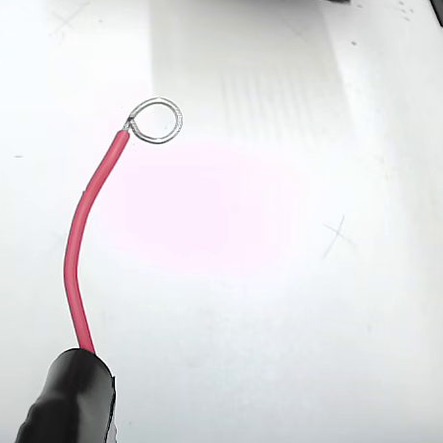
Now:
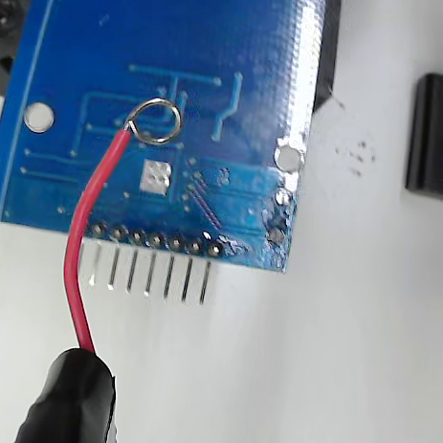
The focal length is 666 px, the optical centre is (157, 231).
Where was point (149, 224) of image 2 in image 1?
out of view
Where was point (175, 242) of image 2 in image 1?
out of view
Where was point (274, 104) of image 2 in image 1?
out of view
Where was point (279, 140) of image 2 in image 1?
out of view
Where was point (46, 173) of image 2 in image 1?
out of view
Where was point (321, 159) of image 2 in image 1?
[378, 11]
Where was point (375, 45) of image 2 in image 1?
out of view
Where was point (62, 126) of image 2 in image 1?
out of view
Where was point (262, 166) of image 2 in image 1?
out of view
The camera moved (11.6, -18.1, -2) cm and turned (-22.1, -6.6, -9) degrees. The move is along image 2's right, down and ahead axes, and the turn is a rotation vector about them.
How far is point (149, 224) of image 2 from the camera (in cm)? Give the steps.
Match in image 1: out of view, so can't triangulate
Depth ≈ 18.6 cm
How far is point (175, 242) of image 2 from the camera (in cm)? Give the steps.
Match in image 1: out of view, so can't triangulate
Depth ≈ 18.5 cm
